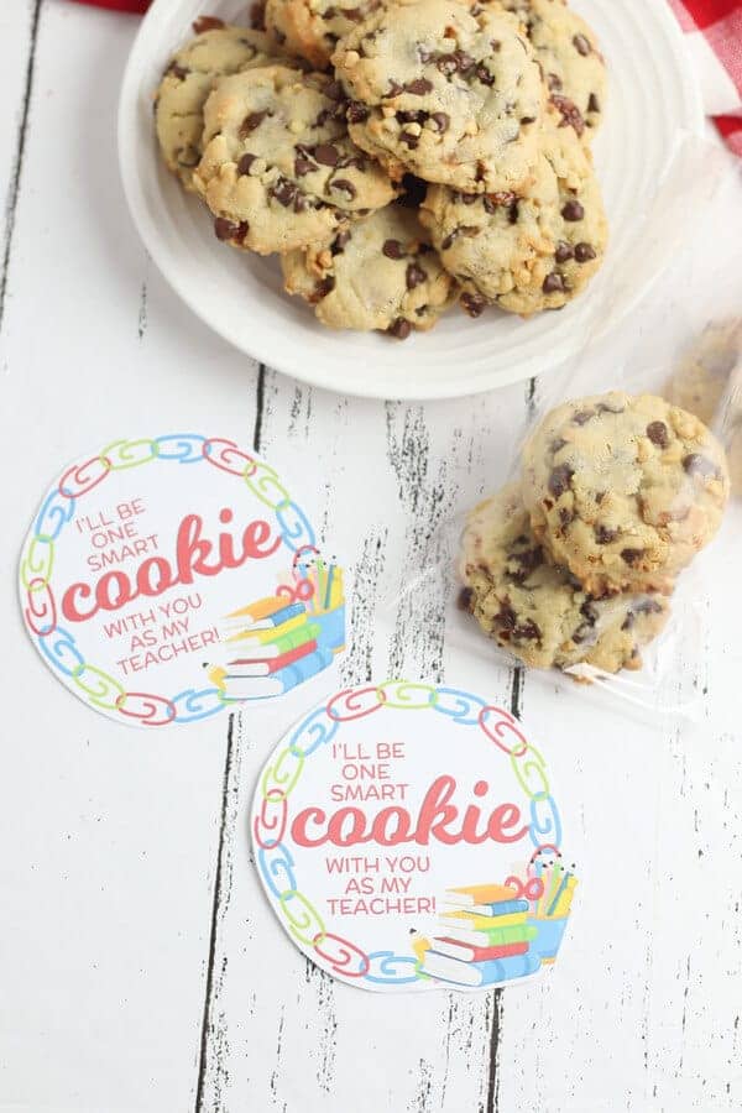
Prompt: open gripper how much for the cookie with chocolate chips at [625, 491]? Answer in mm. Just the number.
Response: 57

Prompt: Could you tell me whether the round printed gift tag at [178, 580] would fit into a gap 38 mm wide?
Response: No.

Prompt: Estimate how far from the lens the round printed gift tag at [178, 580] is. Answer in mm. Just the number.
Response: 540

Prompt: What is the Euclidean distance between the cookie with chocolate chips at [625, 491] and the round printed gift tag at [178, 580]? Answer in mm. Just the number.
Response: 142

